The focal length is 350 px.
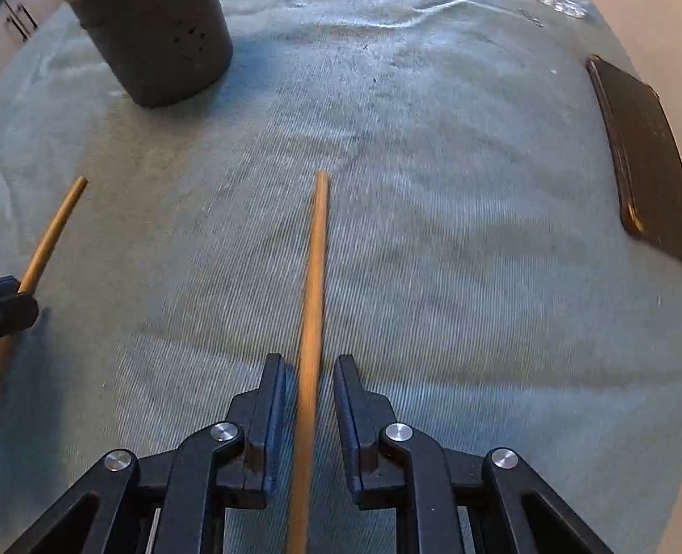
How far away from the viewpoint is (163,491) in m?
0.057

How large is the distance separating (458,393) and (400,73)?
0.553 ft

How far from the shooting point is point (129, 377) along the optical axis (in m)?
0.126

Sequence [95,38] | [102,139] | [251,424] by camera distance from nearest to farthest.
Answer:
1. [251,424]
2. [95,38]
3. [102,139]

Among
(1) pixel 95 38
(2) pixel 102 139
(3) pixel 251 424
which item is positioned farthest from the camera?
(2) pixel 102 139

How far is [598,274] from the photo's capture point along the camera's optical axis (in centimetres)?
14.0

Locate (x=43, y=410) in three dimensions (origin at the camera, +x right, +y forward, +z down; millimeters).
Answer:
(-149, 119, 70)

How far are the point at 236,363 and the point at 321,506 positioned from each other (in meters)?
0.067

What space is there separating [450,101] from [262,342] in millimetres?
157

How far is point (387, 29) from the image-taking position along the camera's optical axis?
188 mm

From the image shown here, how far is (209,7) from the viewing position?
0.430 ft

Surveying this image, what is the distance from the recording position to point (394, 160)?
0.513ft

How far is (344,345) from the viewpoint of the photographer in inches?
5.20

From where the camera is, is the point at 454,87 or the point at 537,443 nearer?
the point at 537,443

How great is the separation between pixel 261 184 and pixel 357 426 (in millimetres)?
114

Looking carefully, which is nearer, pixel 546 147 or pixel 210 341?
pixel 210 341

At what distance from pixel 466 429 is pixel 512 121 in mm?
160

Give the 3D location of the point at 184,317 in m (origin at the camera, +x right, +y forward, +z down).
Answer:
(-0.065, 0.135, 0.017)

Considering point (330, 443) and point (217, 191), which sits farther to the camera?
point (217, 191)

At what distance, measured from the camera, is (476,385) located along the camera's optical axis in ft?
0.417

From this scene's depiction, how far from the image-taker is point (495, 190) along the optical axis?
0.152 meters

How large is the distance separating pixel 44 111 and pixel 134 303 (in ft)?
0.688

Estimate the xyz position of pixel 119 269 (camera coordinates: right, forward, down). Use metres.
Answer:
(-0.104, 0.141, -0.003)
